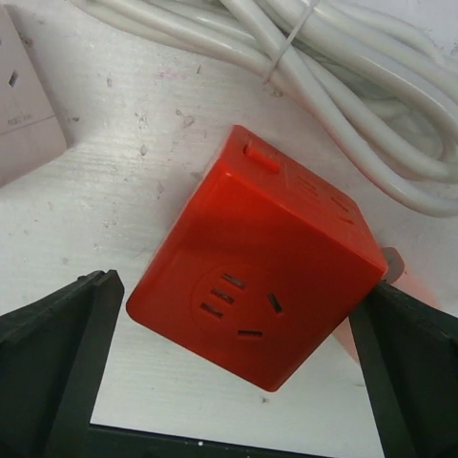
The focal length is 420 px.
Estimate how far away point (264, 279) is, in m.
0.120
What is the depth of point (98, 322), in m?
0.130
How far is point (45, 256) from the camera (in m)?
0.192
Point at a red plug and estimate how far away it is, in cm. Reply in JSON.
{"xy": [267, 266], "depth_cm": 11.8}
